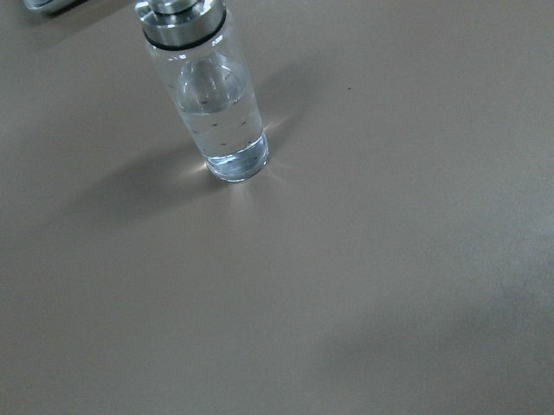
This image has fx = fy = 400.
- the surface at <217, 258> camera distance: 0.336 m
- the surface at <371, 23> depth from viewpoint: 0.421 m
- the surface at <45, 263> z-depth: 0.359 m
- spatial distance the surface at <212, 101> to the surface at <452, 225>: 0.207 m
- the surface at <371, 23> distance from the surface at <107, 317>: 0.382 m
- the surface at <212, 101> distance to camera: 0.274 m
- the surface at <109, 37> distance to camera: 0.475 m
